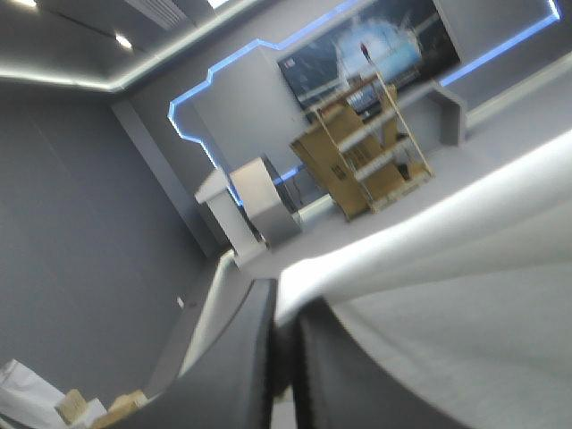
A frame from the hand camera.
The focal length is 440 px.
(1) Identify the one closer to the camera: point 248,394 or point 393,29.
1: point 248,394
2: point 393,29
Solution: 1
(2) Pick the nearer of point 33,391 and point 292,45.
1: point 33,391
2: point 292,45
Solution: 1
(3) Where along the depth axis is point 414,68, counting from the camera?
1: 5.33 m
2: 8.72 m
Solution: 1
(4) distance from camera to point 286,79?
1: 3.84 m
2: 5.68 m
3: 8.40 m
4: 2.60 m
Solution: 2
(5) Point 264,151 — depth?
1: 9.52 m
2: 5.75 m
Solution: 2
